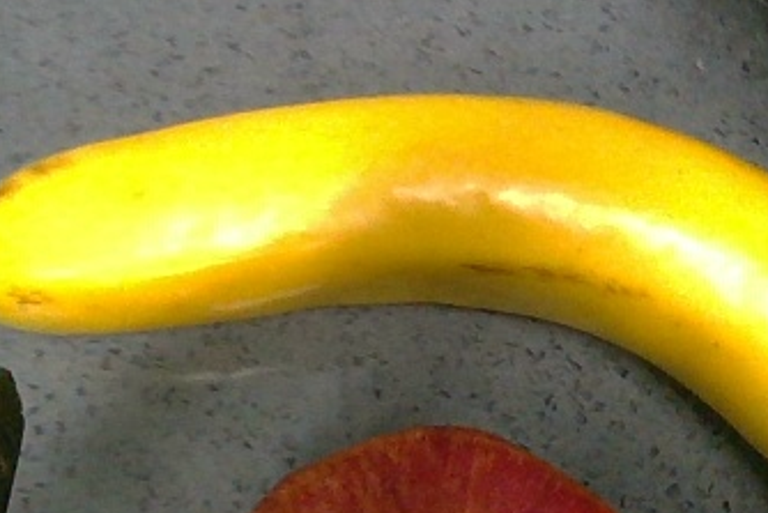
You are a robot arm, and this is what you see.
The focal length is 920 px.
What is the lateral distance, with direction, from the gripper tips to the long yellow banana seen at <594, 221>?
3.8 centimetres to the right

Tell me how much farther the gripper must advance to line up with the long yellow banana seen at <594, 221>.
4.7 centimetres

